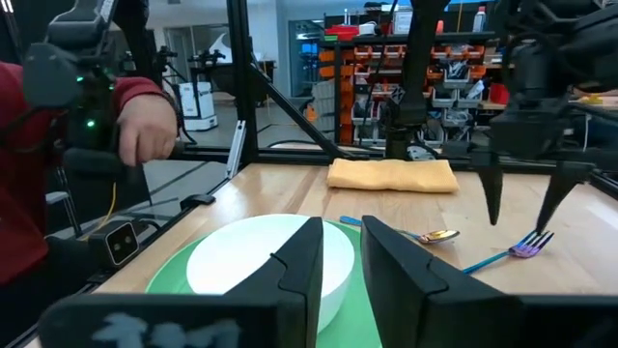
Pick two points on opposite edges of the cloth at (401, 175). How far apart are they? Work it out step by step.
True span ≈ 24.4 cm
Endpoints: (328, 174), (455, 177)
Apparent span = sqrt((455 - 328)^2 + (177 - 174)^2) = 127 px
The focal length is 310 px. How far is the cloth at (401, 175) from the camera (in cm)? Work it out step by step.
Depth = focal length * true span / apparent span = 310 * 24.4 / 127 = 59.6 cm
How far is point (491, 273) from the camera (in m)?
0.37
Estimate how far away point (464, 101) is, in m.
2.03
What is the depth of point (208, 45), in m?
4.71
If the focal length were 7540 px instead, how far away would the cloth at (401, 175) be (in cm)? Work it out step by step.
Depth = focal length * true span / apparent span = 7540 * 24.4 / 127 = 1448.6 cm
